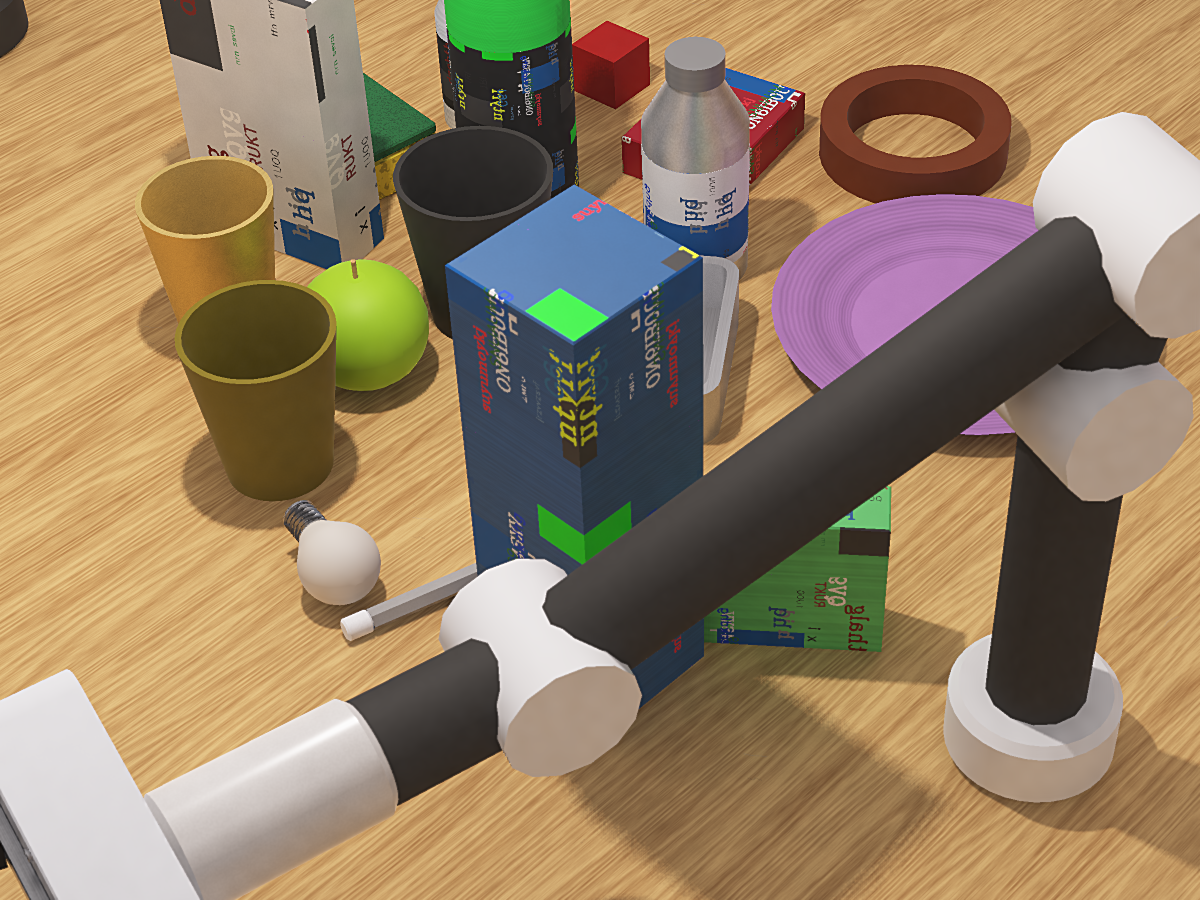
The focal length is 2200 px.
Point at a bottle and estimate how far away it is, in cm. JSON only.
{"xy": [697, 155], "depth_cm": 109.1}
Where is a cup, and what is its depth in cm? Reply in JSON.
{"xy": [207, 210], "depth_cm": 112.3}
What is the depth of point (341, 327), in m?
1.06
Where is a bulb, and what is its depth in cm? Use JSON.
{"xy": [332, 555], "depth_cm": 97.4}
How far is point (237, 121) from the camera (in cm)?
114.1
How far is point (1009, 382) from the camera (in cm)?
75.0
